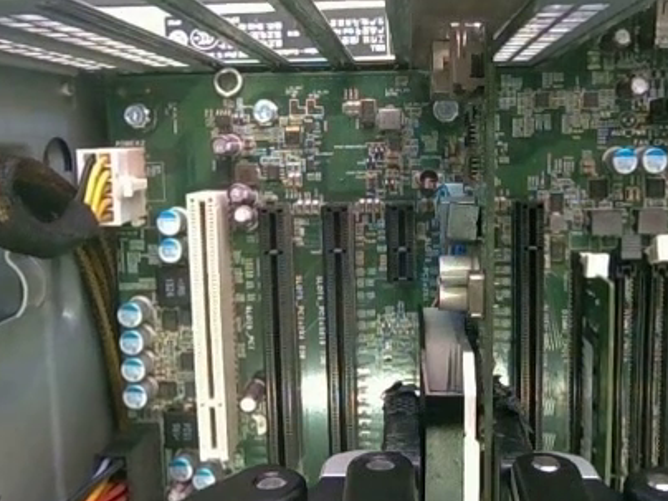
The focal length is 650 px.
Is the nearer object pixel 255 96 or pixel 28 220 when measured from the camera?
pixel 28 220

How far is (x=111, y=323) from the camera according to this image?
22.6 centimetres

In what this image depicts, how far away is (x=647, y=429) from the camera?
0.21 meters

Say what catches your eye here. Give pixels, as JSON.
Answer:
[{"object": "gpu", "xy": [448, 379]}]

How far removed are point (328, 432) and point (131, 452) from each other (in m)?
0.06

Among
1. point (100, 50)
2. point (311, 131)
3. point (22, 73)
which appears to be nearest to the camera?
point (100, 50)

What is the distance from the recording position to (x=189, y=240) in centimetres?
21.1

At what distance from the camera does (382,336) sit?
21.9cm

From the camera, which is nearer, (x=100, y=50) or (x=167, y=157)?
(x=100, y=50)

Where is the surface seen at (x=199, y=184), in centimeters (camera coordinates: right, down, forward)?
(-4.3, -2.2, 21.8)

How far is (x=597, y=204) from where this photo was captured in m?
0.20

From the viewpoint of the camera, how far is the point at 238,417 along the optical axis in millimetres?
228

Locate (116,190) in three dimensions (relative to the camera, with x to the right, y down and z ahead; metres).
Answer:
(-0.063, -0.018, 0.199)

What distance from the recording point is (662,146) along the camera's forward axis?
19.7 centimetres

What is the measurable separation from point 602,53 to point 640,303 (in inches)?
3.22

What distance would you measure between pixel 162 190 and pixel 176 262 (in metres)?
0.02

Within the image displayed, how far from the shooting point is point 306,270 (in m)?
0.22

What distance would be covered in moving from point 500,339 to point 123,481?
4.95 inches
